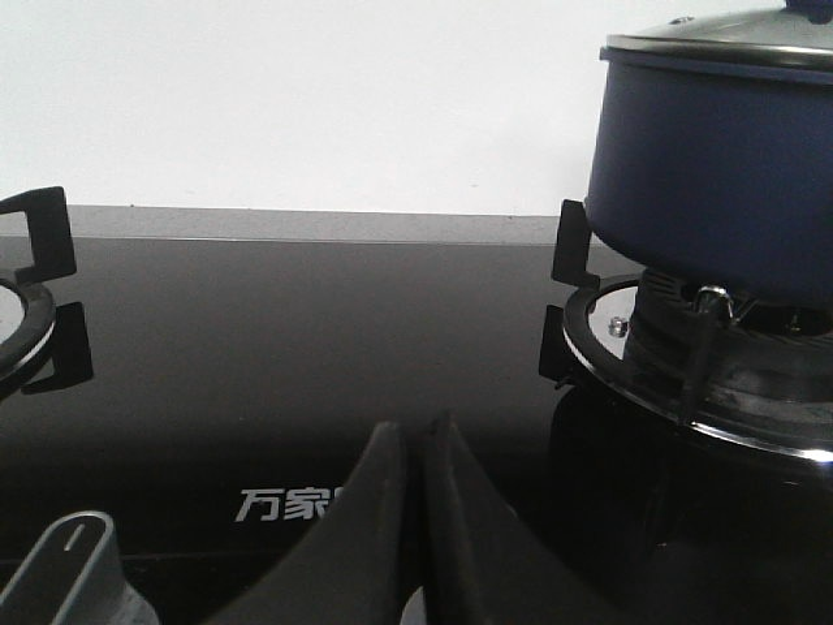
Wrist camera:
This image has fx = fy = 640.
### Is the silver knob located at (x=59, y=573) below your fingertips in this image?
yes

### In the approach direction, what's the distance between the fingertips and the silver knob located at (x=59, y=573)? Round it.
3 centimetres

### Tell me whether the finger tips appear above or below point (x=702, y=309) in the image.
below

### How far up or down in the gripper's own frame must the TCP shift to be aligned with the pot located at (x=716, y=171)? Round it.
3 centimetres up

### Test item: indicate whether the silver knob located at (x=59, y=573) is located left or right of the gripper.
left

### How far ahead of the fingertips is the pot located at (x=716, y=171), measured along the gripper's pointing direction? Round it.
14 centimetres

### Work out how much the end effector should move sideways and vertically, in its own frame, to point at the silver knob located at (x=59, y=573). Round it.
9 centimetres to the left and 5 centimetres down

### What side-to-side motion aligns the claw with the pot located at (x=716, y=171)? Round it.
11 centimetres to the right

